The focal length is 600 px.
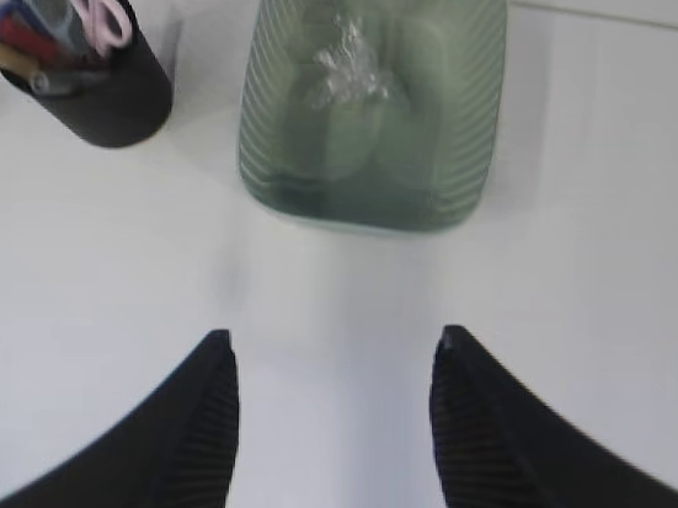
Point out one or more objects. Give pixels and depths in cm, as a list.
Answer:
- scissors [96,10]: 34.6 cm
- crumpled plastic sheet [347,59]: 44.9 cm

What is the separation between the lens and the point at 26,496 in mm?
69

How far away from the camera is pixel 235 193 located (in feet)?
1.431

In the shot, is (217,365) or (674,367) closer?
(217,365)

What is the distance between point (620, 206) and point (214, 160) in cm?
30.0

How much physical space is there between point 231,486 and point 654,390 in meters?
0.295

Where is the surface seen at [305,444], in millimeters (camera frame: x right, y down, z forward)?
(-22, 127, 414)

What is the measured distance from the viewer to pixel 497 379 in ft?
0.317

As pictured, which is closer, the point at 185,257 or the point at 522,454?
the point at 522,454

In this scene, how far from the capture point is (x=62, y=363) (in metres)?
0.415

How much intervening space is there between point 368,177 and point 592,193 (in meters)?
0.166

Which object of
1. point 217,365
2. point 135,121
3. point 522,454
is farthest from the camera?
point 135,121

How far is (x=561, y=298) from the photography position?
1.424 feet

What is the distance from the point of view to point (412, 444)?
417 mm

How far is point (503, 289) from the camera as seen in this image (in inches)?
17.06

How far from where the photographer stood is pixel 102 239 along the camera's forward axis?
1.403 feet

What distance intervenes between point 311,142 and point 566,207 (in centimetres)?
19.3

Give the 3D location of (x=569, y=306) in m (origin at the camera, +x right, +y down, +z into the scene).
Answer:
(0.163, 0.037, 0.433)
